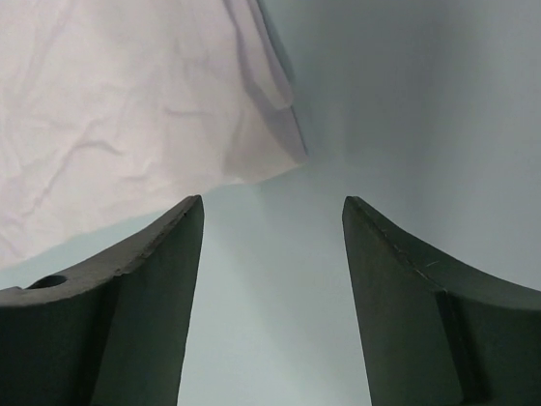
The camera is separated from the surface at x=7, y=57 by 23.1 centimetres.
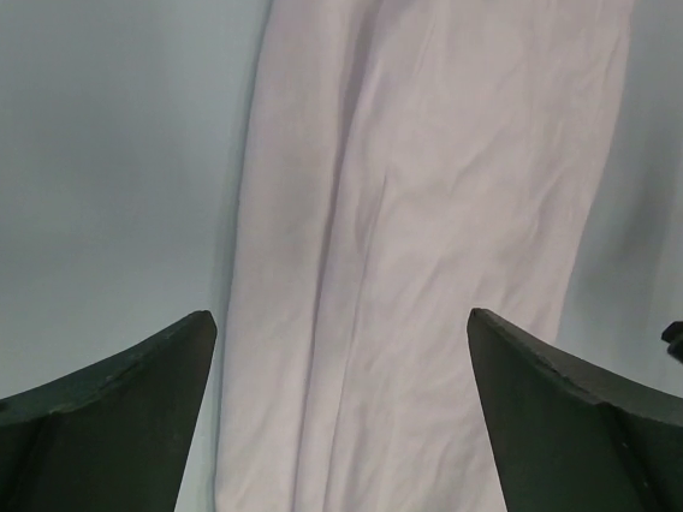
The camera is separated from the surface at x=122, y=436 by 8.8 centimetres.
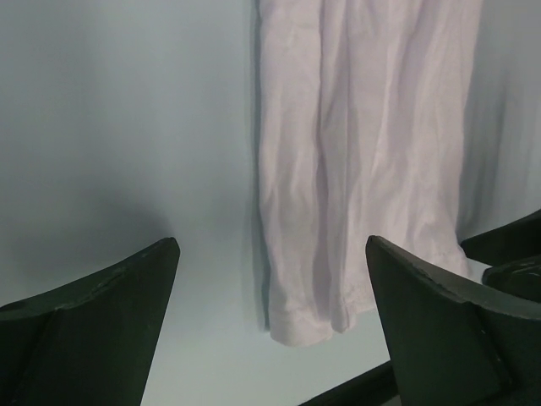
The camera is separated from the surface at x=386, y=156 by 21.0 centimetres.
